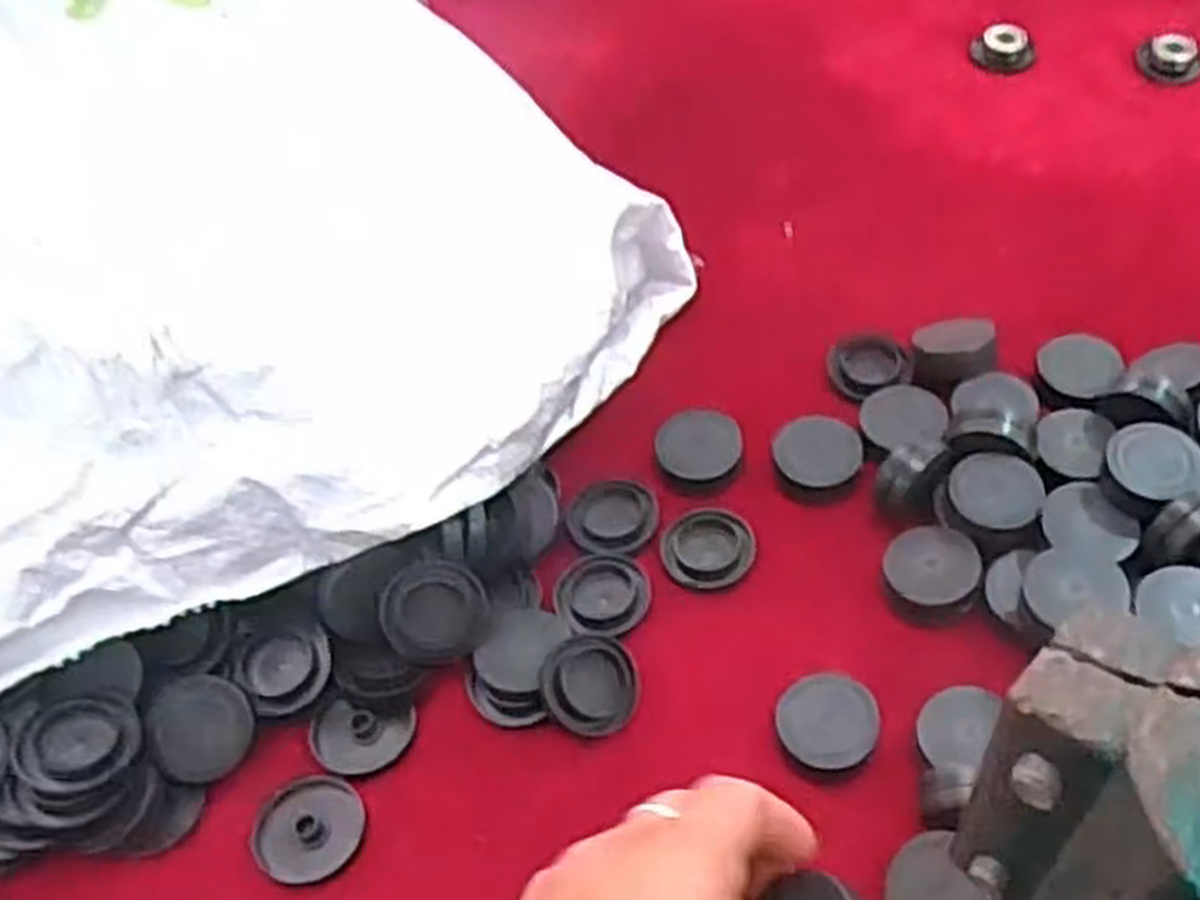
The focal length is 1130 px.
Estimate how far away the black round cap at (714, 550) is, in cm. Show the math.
Endpoints: (659, 550), (757, 550)
Physical size ≈ 3.5 cm
Size in the image = 757 - 659 = 98 px
Distance from the camera = focal length × physical size / size in the image = 1130 × 3.5 / 98 = 40.4 cm
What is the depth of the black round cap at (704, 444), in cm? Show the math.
Endpoints: (653, 449), (744, 449)
Physical size ≈ 3.4 cm
Size in the image = 744 - 653 = 91 px
Distance from the camera = focal length × physical size / size in the image = 1130 × 3.4 / 91 = 42.2 cm
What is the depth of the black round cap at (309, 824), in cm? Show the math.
Endpoints: (252, 832), (366, 832)
Physical size ≈ 3.6 cm
Size in the image = 366 - 252 = 114 px
Distance from the camera = focal length × physical size / size in the image = 1130 × 3.6 / 114 = 35.7 cm
